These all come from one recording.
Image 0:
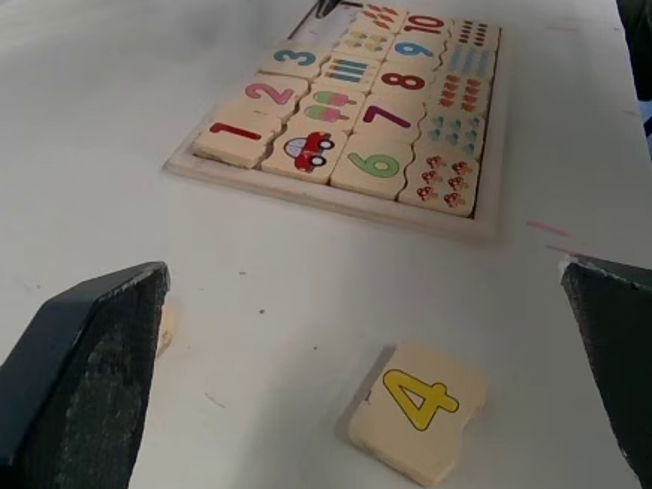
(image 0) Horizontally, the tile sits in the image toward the right.
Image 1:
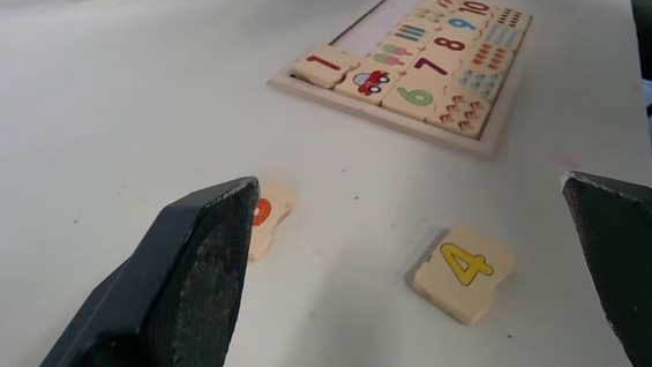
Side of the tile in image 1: right.
